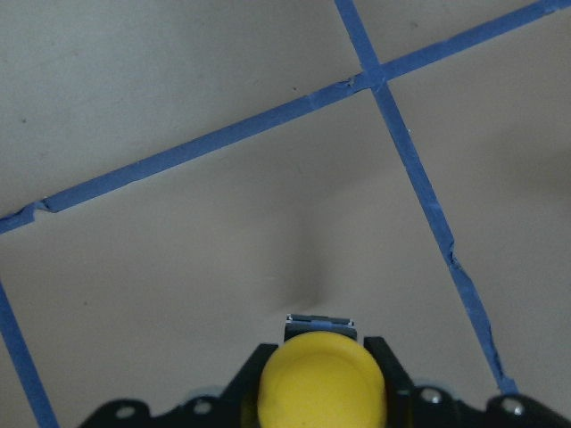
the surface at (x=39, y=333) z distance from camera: 23 centimeters.
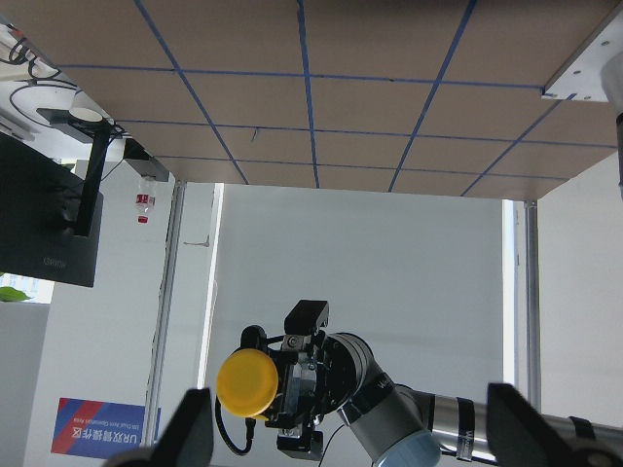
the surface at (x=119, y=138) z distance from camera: 137 centimeters.
